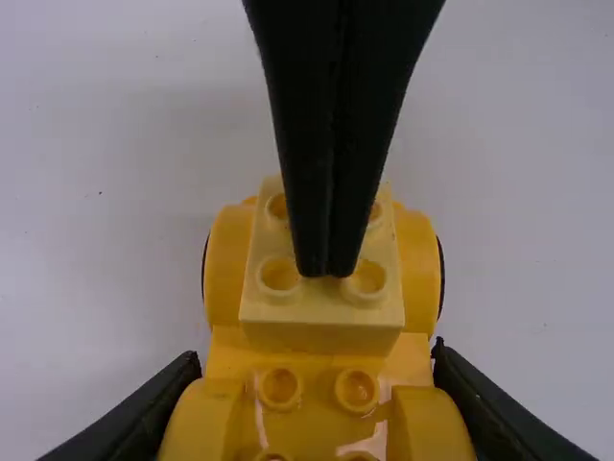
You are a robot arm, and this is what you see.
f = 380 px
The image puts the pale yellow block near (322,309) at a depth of 0.072 metres.
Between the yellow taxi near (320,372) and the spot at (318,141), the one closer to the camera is the spot at (318,141).
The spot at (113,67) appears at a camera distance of 0.184 metres.
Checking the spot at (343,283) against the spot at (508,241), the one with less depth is the spot at (343,283).
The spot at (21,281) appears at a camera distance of 0.118 metres.
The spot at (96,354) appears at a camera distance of 0.105 metres.
